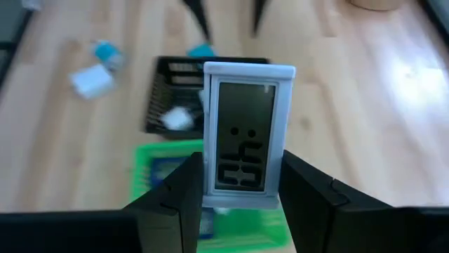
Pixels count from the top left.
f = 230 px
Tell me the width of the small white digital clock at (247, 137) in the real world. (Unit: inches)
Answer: About 1.3 in.
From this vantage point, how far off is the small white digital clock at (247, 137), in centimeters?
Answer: About 9.2 cm.
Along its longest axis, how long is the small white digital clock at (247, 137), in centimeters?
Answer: About 5.9 cm.
